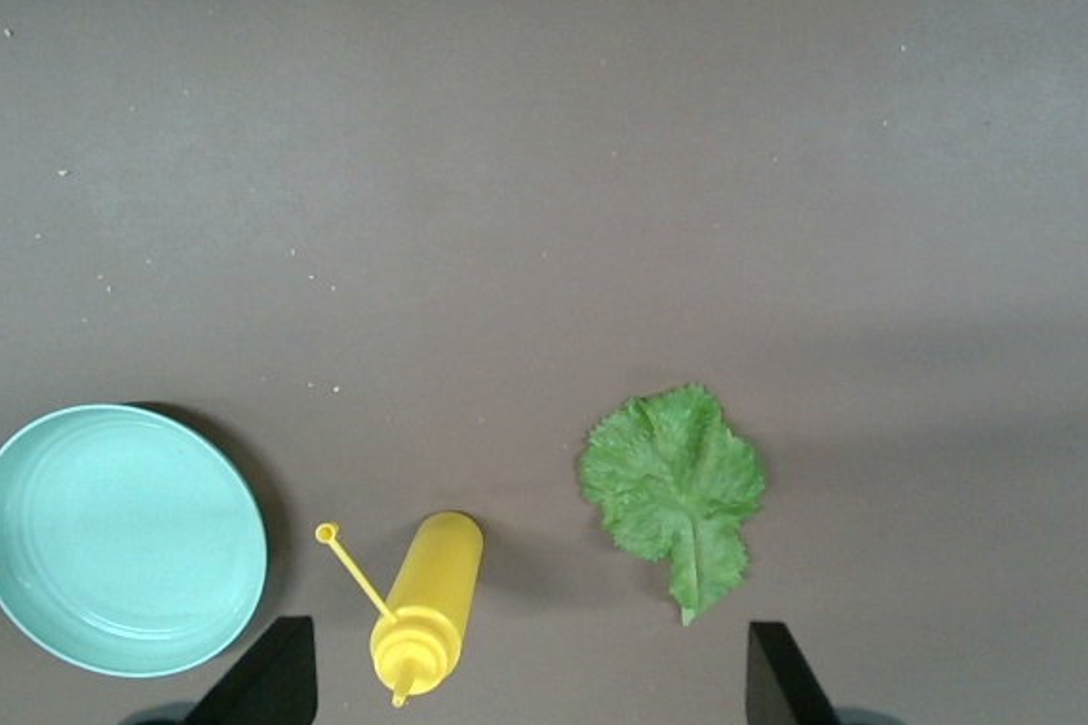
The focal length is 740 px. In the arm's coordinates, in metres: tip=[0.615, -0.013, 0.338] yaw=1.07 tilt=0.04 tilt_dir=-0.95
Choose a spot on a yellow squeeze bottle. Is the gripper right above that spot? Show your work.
Yellow squeeze bottle: pixel (423, 615)
Going straight down, the gripper lands at: (575, 380)
Offset right in the picture ~ -0.077 m
Offset up in the picture ~ -0.100 m
Picture right, in the arm's axes = (cos(yaw), sin(yaw)) = (cos(1.07), sin(1.07)) = (0.480, 0.877)
Picture up, in the arm's axes = (-sin(yaw), cos(yaw)) = (-0.877, 0.480)
Move = offset right * picture right + offset up * picture up = -0.077 * (0.480, 0.877) + (-0.100) * (-0.877, 0.480) = (0.051, -0.116) m
Goal = tip + move = (0.615, -0.013) + (0.051, -0.116) = (0.666, -0.129) m
Length of the move = sqrt(0.051**2 + (-0.116)**2) = 0.127 m
Lined up (within 0.02 m)? 0.127 >= 0.02, so no
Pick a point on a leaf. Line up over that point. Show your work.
Leaf: pixel (668, 472)
Going straight down, the gripper lands at: (575, 380)
Offset right in the picture ~ 0.063 m
Offset up in the picture ~ -0.063 m
Picture right, in the arm's axes = (cos(yaw), sin(yaw)) = (cos(1.07), sin(1.07)) = (0.480, 0.877)
Picture up, in the arm's axes = (-sin(yaw), cos(yaw)) = (-0.877, 0.480)
Move = offset right * picture right + offset up * picture up = 0.063 * (0.480, 0.877) + (-0.063) * (-0.877, 0.480) = (0.085, 0.025) m
Goal = tip + move = (0.615, -0.013) + (0.085, 0.025) = (0.700, 0.012) m
Length of the move = sqrt(0.085**2 + 0.025**2) = 0.089 m
Lined up to begin with (within 0.02 m)? 0.089 >= 0.02, so no
